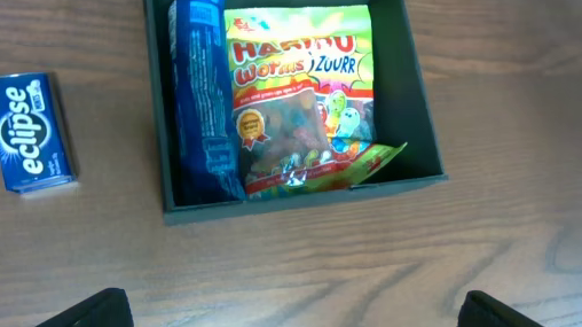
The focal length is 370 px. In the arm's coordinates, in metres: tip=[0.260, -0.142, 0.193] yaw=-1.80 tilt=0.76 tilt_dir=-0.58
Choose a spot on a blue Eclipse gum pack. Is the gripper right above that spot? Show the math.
Blue Eclipse gum pack: at (22, 109)
Where the gripper would land: (205, 282)
Error right in the image ~ -0.132 m
Error up in the image ~ 0.114 m
Image right, in the arm's axes = (cos(yaw), sin(yaw)) = (cos(-1.80), sin(-1.80)) = (-0.227, -0.974)
Image up, in the arm's axes = (-sin(yaw), cos(yaw)) = (0.974, -0.227)
Move = error right * image right + error up * image up = -0.132 * (-0.227, -0.974) + 0.114 * (0.974, -0.227) = (0.141, 0.103) m
Target = tip + move = (0.260, -0.142) + (0.141, 0.103) = (0.401, -0.039) m
Length of the move = sqrt(0.141**2 + 0.103**2) = 0.175 m
Lined up (within 0.02 m)? 0.175 >= 0.02, so no
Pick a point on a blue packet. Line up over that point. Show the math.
Blue packet: at (203, 92)
Where the gripper would land: (205, 282)
Error right in the image ~ -0.015 m
Error up in the image ~ 0.134 m
Image right, in the arm's axes = (cos(yaw), sin(yaw)) = (cos(-1.80), sin(-1.80)) = (-0.227, -0.974)
Image up, in the arm's axes = (-sin(yaw), cos(yaw)) = (0.974, -0.227)
Move = error right * image right + error up * image up = -0.015 * (-0.227, -0.974) + 0.134 * (0.974, -0.227) = (0.134, -0.016) m
Target = tip + move = (0.260, -0.142) + (0.134, -0.016) = (0.394, -0.158) m
Length of the move = sqrt(0.134**2 + (-0.016)**2) = 0.135 m
Lined up to begin with (within 0.02 m)? 0.135 >= 0.02, so no
